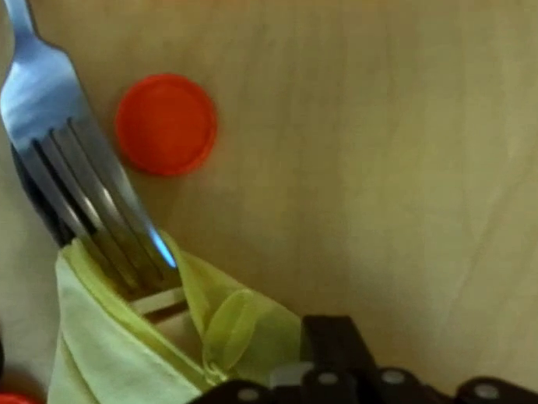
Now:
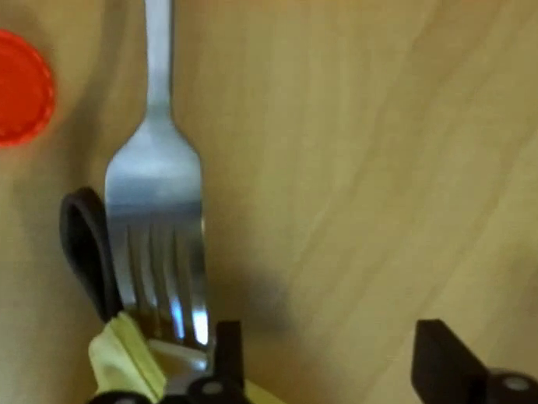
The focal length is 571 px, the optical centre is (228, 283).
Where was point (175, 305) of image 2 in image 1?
moved
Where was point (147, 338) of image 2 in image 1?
moved
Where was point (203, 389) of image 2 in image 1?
on the gripper
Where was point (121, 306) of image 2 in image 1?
moved
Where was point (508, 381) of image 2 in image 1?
on the gripper
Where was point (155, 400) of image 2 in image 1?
on the gripper
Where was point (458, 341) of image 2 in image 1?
on the gripper
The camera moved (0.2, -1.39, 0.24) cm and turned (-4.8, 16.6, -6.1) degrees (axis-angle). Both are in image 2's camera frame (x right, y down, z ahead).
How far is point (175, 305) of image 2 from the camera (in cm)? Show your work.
In image 1: it moved, so can't triangulate
Estimated depth ~ 16.7 cm
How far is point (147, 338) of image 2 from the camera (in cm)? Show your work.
In image 1: it moved, so can't triangulate
Estimated depth ~ 16.4 cm
